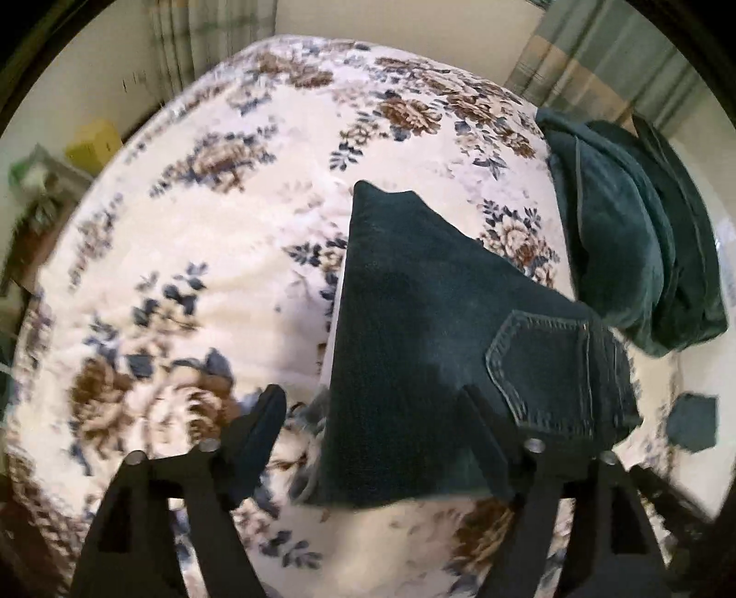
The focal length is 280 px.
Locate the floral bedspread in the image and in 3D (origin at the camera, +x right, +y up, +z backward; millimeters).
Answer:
(207, 258), at (-199, 67, -296)

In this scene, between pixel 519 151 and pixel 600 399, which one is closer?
pixel 600 399

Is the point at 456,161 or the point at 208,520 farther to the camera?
the point at 456,161

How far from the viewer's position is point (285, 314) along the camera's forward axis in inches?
11.37

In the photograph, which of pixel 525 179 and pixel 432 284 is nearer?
pixel 432 284

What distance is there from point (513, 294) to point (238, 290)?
27.3 cm

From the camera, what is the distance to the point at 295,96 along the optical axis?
46.5cm

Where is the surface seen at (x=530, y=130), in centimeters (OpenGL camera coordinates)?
(46.9, 53.5, -58.7)

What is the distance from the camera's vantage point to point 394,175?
0.412 meters

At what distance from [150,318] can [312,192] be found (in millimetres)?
273

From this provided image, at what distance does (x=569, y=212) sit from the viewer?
45.2 centimetres

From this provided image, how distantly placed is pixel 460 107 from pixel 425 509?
32.43 inches

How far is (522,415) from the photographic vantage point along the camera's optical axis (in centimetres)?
14.8

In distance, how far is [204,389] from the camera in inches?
9.60

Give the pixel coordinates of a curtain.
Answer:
(621, 55)

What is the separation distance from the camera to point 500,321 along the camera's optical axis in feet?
0.571

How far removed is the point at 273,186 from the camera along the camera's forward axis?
13.95 inches

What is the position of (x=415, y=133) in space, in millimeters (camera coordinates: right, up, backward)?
(91, 361, -472)

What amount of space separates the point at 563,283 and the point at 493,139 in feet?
1.232
